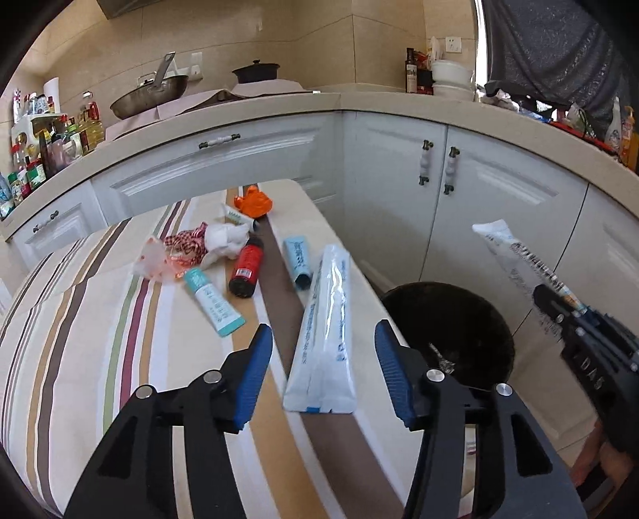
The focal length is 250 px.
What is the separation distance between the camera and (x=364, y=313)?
0.188 meters

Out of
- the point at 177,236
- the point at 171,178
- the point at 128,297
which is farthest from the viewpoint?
the point at 171,178

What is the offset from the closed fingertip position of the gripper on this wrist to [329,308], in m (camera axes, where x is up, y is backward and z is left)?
(0.007, -0.038, -0.005)

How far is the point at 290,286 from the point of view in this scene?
21.6cm

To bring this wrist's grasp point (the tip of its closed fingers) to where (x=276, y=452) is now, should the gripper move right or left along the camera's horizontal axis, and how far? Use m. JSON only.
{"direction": "left", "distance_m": 0.026}

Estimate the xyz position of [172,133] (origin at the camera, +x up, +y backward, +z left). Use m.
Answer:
(0.344, -0.466, 0.384)

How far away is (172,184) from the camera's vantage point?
0.555 meters

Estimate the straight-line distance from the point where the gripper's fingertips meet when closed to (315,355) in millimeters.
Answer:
25

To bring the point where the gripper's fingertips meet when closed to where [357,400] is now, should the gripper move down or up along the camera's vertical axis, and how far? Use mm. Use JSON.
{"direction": "down", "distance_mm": 46}

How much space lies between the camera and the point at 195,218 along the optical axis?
1.133 feet

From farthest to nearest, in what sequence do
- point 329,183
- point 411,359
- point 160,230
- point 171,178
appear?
point 329,183, point 171,178, point 160,230, point 411,359

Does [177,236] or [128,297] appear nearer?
[128,297]

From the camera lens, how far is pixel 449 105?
37.7 cm

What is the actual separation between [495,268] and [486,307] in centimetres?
13.7

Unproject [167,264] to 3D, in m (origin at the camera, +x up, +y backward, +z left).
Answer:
(0.004, -0.211, 0.156)

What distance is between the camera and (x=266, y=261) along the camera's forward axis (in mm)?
246

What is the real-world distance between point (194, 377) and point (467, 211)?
1.926ft

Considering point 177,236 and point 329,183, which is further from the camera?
point 329,183

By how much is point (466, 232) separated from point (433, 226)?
0.103 meters

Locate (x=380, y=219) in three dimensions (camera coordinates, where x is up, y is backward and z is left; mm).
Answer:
(160, -785, -190)

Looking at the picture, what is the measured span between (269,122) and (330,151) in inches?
9.63

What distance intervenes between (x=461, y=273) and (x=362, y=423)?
0.567 meters

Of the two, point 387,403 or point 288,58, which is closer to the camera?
point 387,403

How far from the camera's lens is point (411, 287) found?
0.454m

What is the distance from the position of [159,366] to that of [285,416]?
108mm

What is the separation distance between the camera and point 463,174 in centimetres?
46.0

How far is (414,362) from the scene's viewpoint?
85 millimetres
